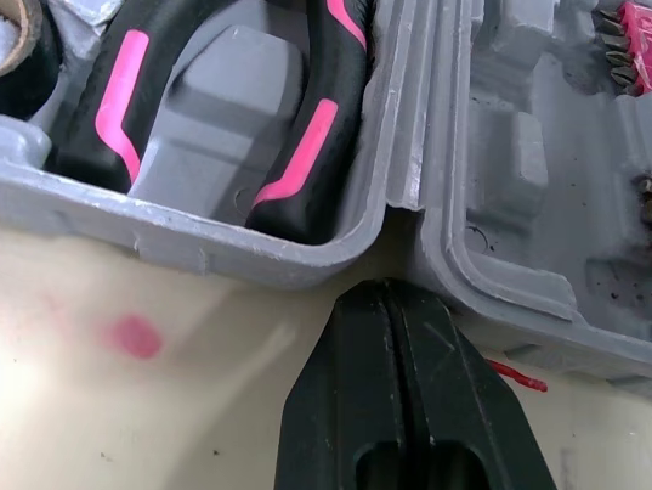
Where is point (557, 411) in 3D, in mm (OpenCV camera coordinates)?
(48, 35, 97)

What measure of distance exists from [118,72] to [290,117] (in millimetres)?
34

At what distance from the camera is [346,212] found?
86mm

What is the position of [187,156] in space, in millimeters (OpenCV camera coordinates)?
(-28, -18, 98)

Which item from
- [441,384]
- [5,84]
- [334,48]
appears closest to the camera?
[441,384]

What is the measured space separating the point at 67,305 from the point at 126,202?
0.081ft

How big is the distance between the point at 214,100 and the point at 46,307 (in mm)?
51

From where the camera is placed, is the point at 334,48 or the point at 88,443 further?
the point at 334,48

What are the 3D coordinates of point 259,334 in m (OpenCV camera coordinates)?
(-0.012, 0.017, 0.090)

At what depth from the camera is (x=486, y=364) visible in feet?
0.226

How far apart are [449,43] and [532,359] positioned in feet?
0.236

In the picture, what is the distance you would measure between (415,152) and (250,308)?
1.72 inches

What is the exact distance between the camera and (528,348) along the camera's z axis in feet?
0.287

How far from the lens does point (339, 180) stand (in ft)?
0.306

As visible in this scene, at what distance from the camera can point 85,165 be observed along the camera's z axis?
8.0 cm

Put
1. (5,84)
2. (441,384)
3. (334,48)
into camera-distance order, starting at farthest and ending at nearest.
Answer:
(334,48), (5,84), (441,384)

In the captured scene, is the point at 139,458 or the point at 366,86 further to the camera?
the point at 366,86

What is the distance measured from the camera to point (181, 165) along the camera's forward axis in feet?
0.319

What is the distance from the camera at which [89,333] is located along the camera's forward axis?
83 mm

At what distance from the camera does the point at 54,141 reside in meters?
0.084

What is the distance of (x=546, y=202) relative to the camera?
0.380ft
